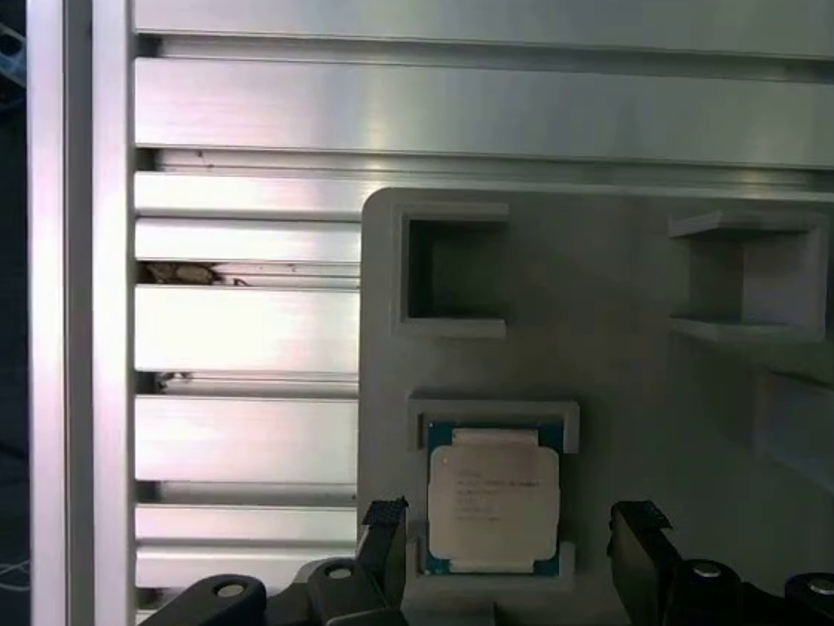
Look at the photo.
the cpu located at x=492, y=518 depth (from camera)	19.4 centimeters.
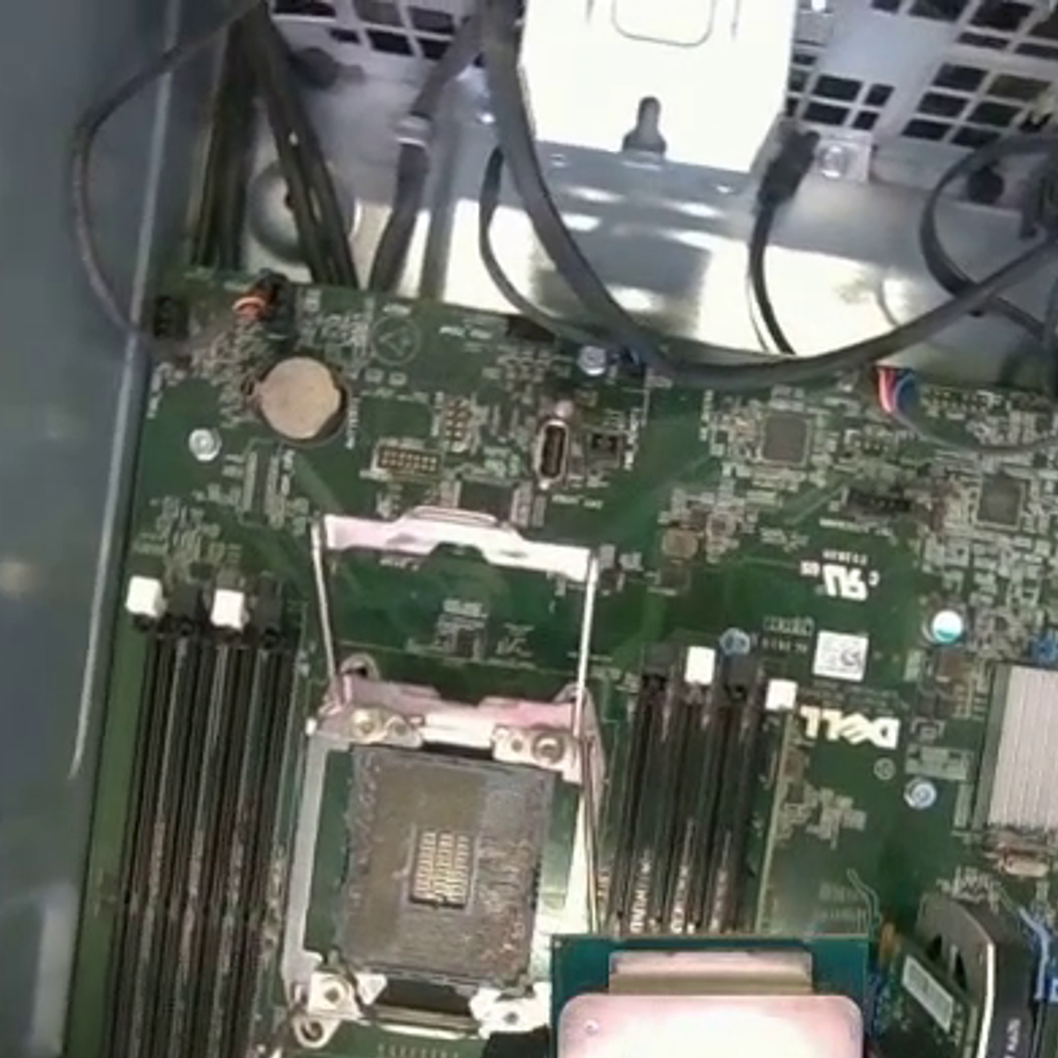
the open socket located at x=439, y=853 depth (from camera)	27.7 centimeters.
